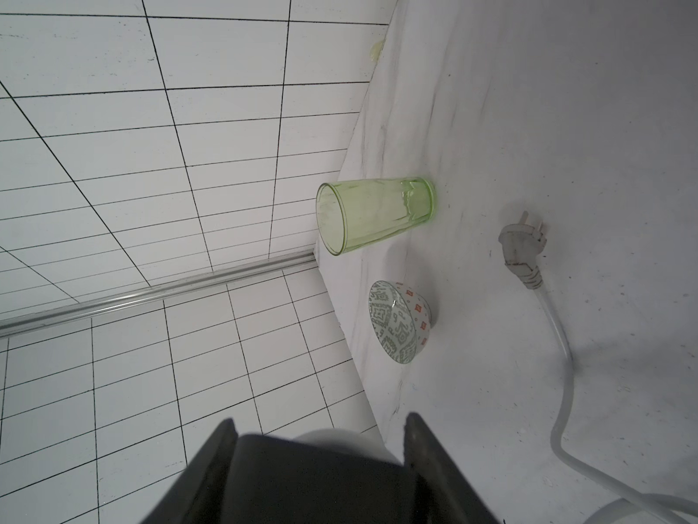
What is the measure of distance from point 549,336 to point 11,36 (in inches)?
23.28

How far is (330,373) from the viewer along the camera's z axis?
2.534ft

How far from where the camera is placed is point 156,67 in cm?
33.3

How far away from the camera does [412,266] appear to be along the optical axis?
1.531ft

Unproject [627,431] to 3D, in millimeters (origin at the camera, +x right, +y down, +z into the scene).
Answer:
(222, 127, 259)

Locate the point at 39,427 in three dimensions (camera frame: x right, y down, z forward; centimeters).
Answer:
(-65.4, 32.7, 55.6)

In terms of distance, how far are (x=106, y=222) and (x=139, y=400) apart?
0.390 metres

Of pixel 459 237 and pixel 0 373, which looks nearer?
pixel 459 237

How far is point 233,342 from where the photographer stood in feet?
2.421

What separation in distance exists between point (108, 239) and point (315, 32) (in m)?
0.507

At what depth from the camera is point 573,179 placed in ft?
0.829

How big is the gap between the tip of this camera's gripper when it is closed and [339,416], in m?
0.710

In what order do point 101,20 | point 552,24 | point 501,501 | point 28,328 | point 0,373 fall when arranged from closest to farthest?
point 552,24
point 101,20
point 501,501
point 0,373
point 28,328

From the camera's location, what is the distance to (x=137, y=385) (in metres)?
0.637

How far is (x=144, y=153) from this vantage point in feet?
1.360

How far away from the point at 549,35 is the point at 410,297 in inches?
11.10

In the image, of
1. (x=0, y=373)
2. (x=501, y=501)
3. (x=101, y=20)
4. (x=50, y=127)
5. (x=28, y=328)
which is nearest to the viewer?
(x=101, y=20)

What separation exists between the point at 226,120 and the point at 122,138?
0.477 ft

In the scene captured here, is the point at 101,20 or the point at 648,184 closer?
the point at 648,184

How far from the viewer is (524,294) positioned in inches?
12.31

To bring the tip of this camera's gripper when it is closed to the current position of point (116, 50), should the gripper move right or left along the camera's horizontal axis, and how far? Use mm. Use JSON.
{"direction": "left", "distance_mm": 252}

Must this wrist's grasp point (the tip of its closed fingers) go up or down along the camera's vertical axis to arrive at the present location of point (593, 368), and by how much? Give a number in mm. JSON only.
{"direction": "down", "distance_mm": 34}

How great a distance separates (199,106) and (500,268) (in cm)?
43.3

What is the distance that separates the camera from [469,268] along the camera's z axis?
367mm

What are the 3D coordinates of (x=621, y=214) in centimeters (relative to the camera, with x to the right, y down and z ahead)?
(19.5, -3.2, 23.2)

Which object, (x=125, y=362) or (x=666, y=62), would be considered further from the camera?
(x=125, y=362)

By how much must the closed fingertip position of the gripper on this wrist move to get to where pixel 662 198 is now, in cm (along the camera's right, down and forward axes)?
(21.1, -8.9, 11.7)
